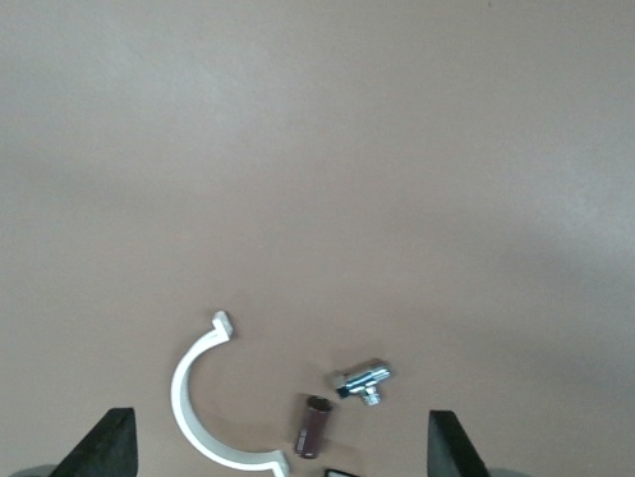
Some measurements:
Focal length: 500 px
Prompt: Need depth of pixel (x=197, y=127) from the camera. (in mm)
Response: 505

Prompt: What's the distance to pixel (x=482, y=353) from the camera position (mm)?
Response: 518

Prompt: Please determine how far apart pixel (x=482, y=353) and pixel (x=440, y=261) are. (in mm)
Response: 109

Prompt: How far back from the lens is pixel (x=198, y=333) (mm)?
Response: 542

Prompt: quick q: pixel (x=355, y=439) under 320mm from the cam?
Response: no

